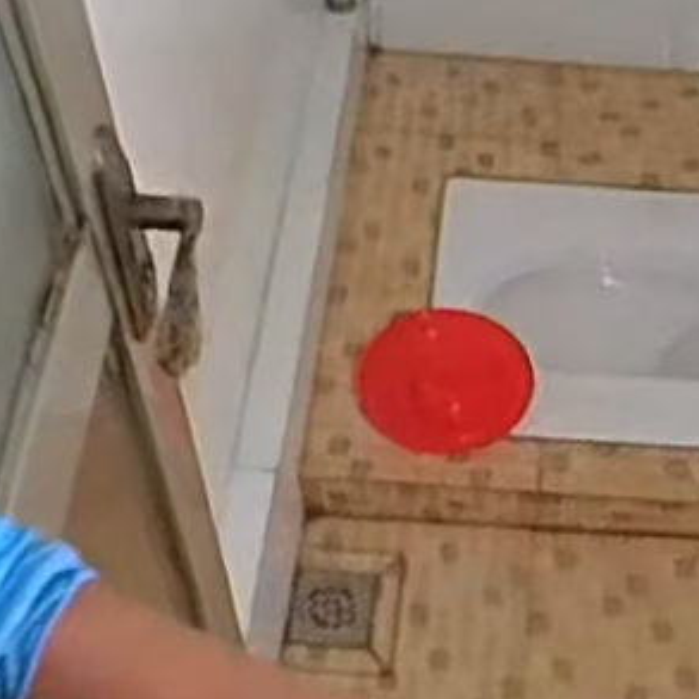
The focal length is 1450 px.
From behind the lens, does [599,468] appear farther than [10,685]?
Yes

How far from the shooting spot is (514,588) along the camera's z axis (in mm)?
1842

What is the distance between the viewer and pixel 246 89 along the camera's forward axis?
6.364 feet

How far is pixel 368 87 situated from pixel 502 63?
0.744 feet

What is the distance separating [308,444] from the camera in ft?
6.220

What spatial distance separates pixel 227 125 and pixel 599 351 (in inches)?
25.47

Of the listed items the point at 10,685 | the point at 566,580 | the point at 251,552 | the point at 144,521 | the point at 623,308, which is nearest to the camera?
the point at 10,685

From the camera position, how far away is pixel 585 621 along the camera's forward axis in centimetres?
183.2

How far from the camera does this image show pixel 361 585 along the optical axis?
1.862m

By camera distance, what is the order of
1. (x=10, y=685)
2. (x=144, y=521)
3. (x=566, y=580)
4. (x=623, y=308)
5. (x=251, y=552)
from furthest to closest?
(x=623, y=308), (x=566, y=580), (x=251, y=552), (x=144, y=521), (x=10, y=685)

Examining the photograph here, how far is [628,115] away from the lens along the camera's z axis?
2186 millimetres

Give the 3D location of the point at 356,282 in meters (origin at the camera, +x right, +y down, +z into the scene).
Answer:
(0.011, -0.093, 2.045)

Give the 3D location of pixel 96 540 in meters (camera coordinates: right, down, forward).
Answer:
(-0.181, 0.137, 1.048)

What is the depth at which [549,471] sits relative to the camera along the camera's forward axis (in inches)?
73.47

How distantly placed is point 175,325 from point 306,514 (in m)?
1.113

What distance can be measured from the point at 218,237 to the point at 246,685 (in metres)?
1.446

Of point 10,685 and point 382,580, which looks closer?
point 10,685

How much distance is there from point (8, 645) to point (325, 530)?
4.787 ft

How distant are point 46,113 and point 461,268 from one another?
1.458m

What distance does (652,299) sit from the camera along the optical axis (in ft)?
6.941

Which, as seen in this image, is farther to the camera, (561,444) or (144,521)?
(561,444)

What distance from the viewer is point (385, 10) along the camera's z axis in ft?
7.527

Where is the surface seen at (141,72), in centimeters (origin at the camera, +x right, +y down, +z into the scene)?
(-25.5, -34.1, 182.0)
